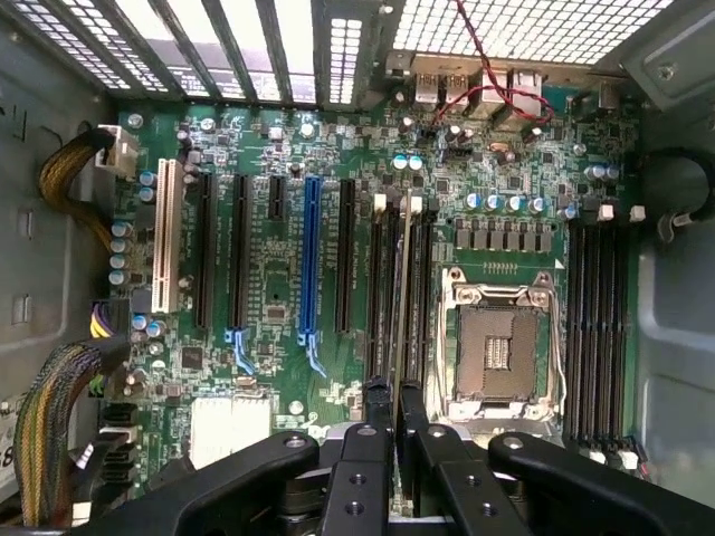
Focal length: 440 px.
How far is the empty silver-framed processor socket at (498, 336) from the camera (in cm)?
26.7
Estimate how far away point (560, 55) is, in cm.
22.8
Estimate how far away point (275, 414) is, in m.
0.26
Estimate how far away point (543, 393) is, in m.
0.27
